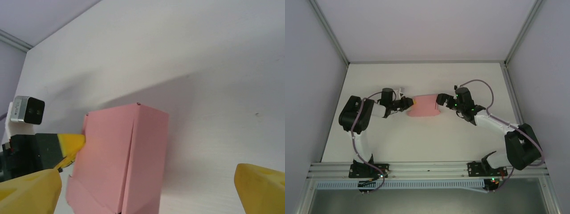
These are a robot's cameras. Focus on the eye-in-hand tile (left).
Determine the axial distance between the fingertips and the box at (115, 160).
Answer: Roughly 56 millimetres ahead of the tips.
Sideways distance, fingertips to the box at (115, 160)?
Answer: Roughly 27 millimetres left for the box at (115, 160).
